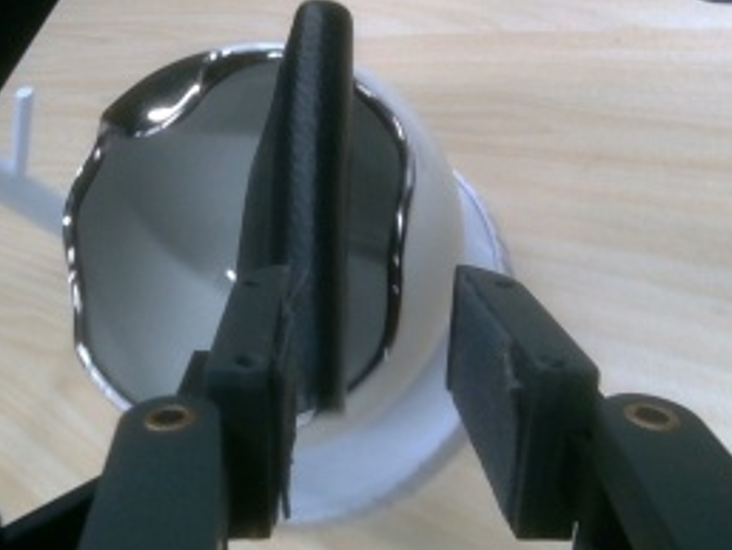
Q: Depth-wise, which is further back, pixel (146, 126) or pixel (485, 52)? Answer in a sentence.
A: Of the two, pixel (146, 126) and pixel (485, 52), the farther is pixel (485, 52).
Q: What's the camera's distance to pixel (531, 363)? Answer in a sentence.
A: Pixel (531, 363) is at a depth of 0.076 metres.
Q: Given 0.4 metres, is pixel (163, 277) nearer the camera than that?
A: yes
Q: Quick one: depth of pixel (64, 98)? Answer in a sentence.
A: Relative to the camera, pixel (64, 98) sits at a depth of 0.471 metres.
Q: How far apart, point to point, are pixel (485, 52) and pixel (64, 98)? Answer in a sentence.
A: The 3D distance between pixel (485, 52) and pixel (64, 98) comes to 0.344 metres.
Q: Distance from pixel (146, 126) to pixel (163, 277)? Answer in a sentence.
A: The distance from pixel (163, 277) to pixel (146, 126) is 0.070 metres.
